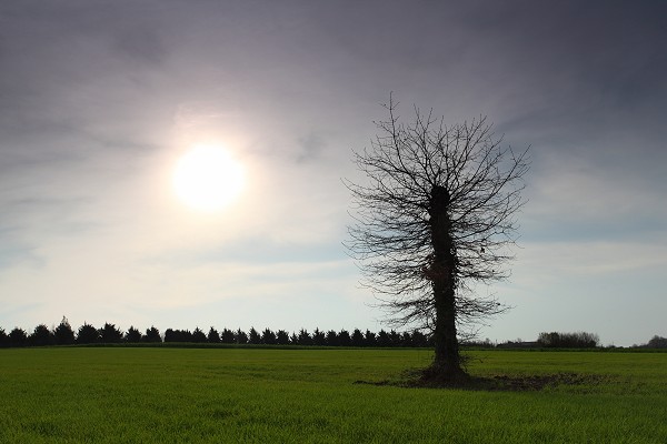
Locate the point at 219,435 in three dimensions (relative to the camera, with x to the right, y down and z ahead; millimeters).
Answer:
(-1835, 3446, 8570)

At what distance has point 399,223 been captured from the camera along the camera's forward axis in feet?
67.9

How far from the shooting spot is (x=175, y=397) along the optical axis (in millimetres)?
13570

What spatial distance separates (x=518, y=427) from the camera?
8.88 meters

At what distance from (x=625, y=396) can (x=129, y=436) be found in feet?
42.0

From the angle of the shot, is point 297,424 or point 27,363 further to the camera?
point 27,363

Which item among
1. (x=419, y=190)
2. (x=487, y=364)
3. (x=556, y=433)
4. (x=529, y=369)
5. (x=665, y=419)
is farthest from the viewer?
(x=487, y=364)

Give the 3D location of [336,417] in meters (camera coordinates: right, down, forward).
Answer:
(0.05, 3.68, 9.98)

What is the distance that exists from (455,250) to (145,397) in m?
12.0

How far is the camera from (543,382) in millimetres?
19641

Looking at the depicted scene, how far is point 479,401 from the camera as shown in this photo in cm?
1248

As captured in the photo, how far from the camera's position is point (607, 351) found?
222 feet

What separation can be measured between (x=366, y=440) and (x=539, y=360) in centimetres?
3584

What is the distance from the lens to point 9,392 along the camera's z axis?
16078 millimetres

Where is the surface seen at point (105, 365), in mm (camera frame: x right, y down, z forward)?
(-13428, 8462, 31281)

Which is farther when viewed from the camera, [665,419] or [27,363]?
[27,363]

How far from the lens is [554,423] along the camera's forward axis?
948 cm

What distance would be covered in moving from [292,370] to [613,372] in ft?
51.5

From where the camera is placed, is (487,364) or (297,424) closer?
(297,424)

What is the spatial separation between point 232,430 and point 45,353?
61.9 metres

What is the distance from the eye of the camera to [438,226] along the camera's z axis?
66.1 ft

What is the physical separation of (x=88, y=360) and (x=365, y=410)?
3601 centimetres

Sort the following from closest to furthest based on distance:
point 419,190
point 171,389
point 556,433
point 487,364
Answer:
point 556,433 < point 171,389 < point 419,190 < point 487,364
